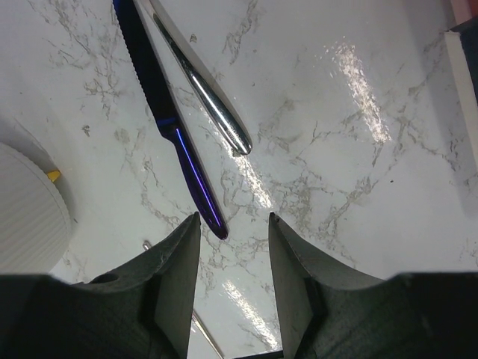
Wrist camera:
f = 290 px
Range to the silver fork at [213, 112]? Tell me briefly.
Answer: Depth: 0.211 m.
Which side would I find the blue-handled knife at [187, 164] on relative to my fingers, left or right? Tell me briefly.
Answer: Left.
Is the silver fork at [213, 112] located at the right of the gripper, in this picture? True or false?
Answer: False
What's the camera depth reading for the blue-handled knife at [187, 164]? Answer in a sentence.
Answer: I'd estimate 0.232 m.
